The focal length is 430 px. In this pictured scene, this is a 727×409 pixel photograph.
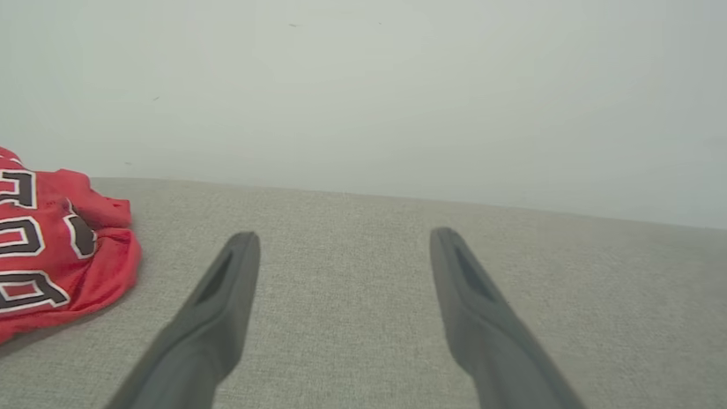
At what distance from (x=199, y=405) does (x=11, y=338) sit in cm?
28.2

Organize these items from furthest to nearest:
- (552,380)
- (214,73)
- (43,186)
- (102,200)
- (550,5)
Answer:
1. (214,73)
2. (550,5)
3. (102,200)
4. (43,186)
5. (552,380)

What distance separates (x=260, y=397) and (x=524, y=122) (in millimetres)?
553

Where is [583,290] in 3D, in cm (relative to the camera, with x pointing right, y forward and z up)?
(18.4, 35.4, -7.2)

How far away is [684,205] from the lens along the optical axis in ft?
2.277

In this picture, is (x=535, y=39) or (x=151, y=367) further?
(x=535, y=39)

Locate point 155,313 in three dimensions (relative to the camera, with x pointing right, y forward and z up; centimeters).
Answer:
(-14.3, 29.4, -7.5)

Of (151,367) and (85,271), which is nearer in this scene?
(151,367)

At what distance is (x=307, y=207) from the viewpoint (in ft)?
1.512

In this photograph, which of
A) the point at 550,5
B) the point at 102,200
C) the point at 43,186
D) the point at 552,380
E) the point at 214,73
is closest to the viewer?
the point at 552,380

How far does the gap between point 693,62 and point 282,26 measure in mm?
583

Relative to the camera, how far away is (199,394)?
0.072 meters

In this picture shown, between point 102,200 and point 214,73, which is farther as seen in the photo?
point 214,73

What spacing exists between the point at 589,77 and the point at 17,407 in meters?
0.708

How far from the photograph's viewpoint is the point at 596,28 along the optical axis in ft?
1.913

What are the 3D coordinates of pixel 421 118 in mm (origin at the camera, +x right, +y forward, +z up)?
(88, 647, 130)

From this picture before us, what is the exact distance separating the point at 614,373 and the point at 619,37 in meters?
0.500

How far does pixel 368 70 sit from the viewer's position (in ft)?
2.035

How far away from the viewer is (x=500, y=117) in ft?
2.105

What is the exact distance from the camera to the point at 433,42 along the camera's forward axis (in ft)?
1.968

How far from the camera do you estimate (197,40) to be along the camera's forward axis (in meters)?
0.611

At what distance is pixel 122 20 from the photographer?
0.602m

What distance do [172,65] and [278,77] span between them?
0.156m
